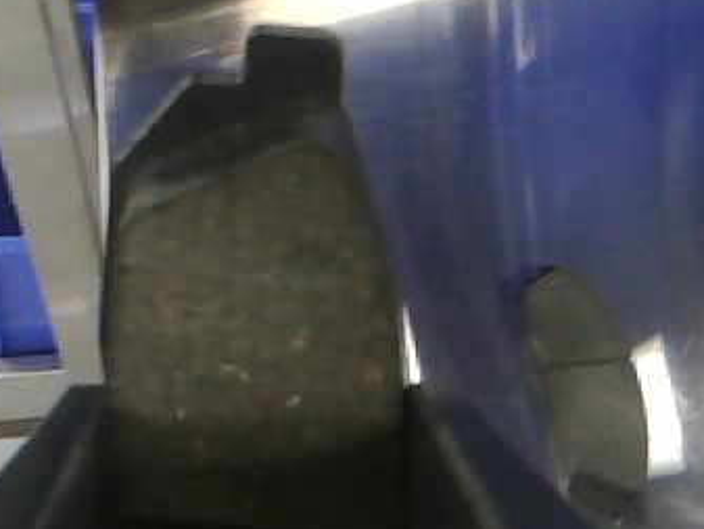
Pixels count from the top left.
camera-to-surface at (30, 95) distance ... 61.4 cm.
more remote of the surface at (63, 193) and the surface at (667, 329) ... The surface at (63, 193).
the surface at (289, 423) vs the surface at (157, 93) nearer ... The surface at (289, 423).
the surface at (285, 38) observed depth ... 12.3 cm.
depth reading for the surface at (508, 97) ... 51.9 cm.
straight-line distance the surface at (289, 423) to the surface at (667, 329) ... 34.1 cm.
